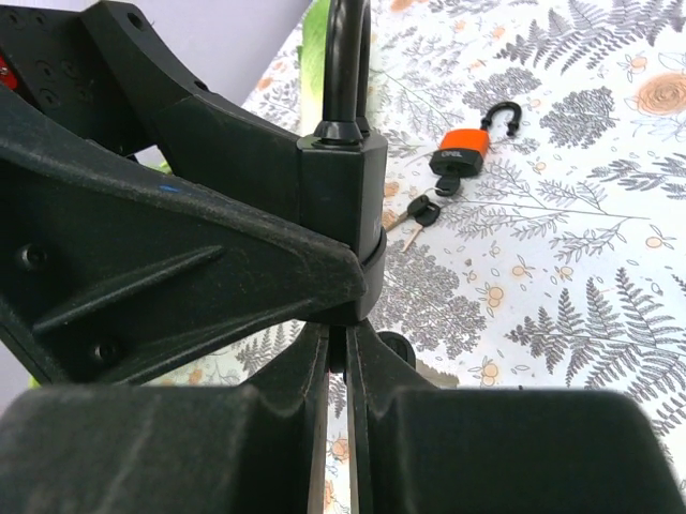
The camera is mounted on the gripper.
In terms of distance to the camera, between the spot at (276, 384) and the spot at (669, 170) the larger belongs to the spot at (669, 170).
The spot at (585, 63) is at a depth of 37.1 centimeters.
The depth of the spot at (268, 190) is 16.3 centimeters.
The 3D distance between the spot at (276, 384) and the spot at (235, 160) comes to 10.5 centimeters.
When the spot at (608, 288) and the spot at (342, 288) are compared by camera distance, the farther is the spot at (608, 288).
